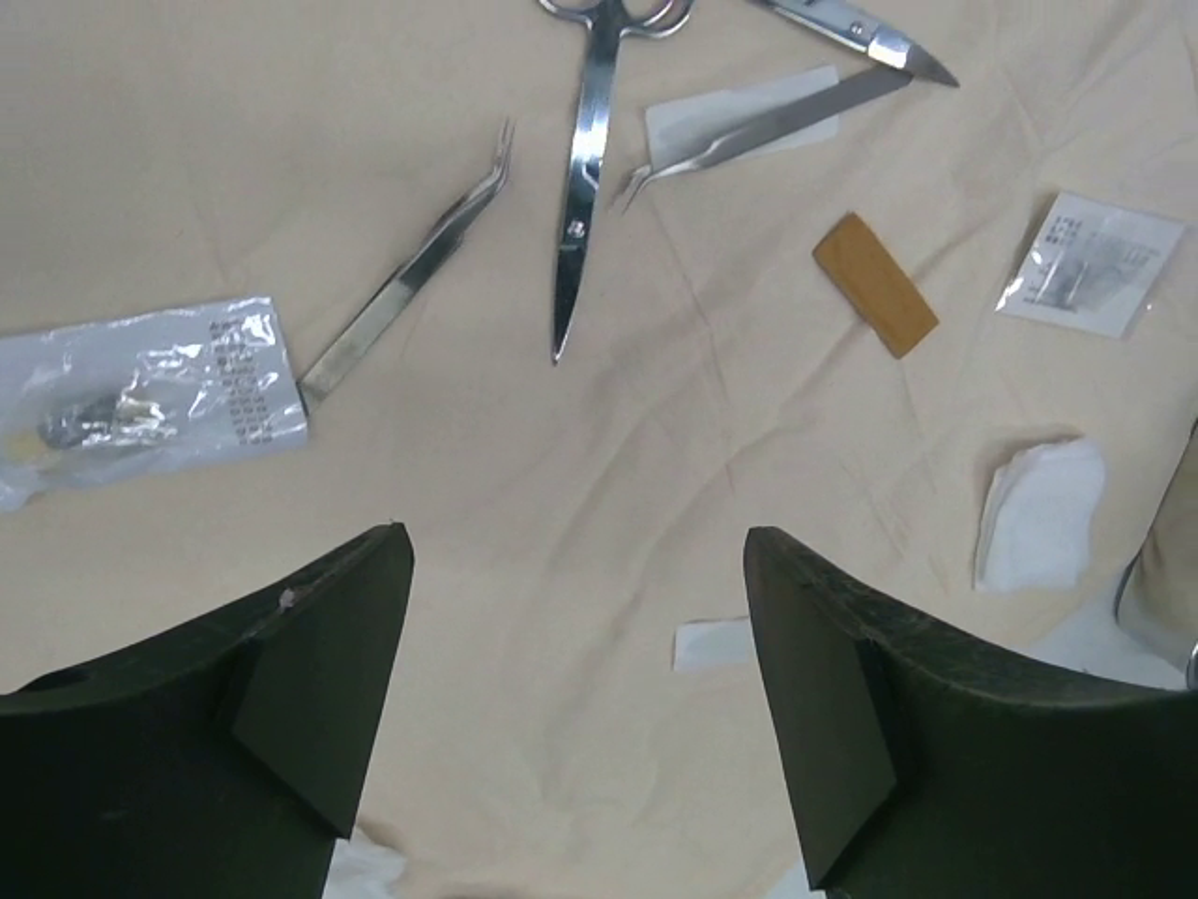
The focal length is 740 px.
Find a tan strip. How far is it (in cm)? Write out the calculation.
Position in the image: (873, 285)
Edge pixels: (852, 304), (898, 266)
Size in pixels = √((898 - 852)² + (304 - 266)²) = 60 px
Real size ≈ 2.2 cm
Distance = focal length × real size / size in pixels = 740 × 2.2 / 60 = 27.1 cm
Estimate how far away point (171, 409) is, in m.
0.233
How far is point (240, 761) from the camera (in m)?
0.078
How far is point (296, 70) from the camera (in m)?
0.213
